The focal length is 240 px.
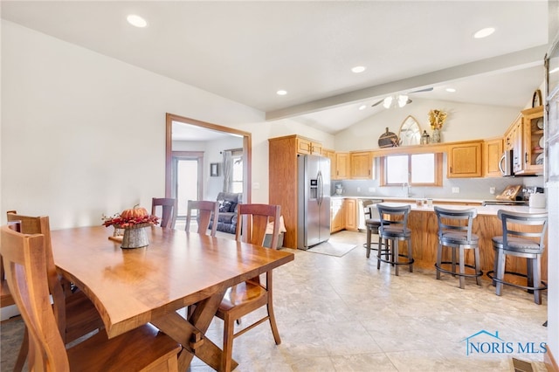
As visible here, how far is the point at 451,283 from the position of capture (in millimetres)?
3016

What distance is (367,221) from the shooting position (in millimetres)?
4062

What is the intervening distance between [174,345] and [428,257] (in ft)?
12.0

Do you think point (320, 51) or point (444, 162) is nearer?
point (320, 51)

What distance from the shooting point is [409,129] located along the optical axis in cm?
605

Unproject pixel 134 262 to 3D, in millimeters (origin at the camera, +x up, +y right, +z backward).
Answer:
(-418, -790, -1321)

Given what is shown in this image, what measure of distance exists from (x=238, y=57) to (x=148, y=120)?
1.43 m

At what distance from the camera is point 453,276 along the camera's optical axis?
3.25m

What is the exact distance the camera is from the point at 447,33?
233 centimetres

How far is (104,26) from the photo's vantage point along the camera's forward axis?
2.27m

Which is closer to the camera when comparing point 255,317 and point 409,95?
point 255,317

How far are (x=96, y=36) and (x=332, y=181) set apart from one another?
6005mm

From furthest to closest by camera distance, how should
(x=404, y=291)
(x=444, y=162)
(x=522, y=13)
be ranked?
1. (x=444, y=162)
2. (x=404, y=291)
3. (x=522, y=13)

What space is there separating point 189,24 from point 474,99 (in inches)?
219

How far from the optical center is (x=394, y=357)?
1.71 m

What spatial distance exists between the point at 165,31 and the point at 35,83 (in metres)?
1.34

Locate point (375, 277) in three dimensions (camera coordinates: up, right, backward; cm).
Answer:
(-121, 127, -322)

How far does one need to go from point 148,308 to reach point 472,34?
3339 millimetres

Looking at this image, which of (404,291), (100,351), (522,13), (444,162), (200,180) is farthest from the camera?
(200,180)

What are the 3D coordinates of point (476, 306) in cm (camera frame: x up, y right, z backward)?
(-121, 198, -243)

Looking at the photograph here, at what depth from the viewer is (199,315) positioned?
4.03 ft

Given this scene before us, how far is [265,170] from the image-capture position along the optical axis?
493 cm

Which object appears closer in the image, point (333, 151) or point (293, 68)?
point (293, 68)
